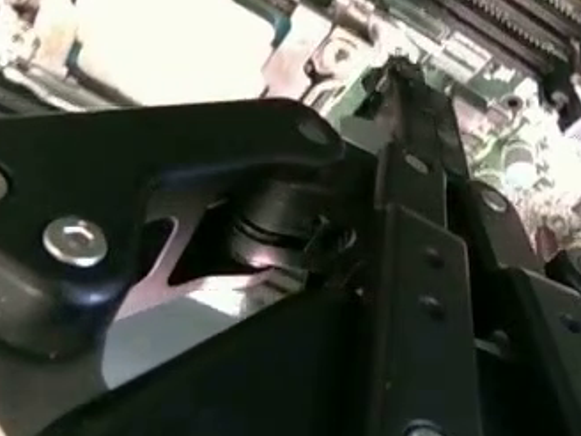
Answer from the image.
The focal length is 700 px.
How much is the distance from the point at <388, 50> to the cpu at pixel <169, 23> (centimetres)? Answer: 5.2 centimeters.
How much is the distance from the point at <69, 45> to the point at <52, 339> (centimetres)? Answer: 12.1 centimeters.
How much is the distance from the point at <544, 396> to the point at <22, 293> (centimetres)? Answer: 5.9 centimeters.
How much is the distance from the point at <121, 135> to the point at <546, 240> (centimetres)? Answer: 14.5 centimeters.
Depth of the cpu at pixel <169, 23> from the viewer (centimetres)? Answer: 16.6 centimeters.
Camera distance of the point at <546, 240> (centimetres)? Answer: 20.1 centimeters.
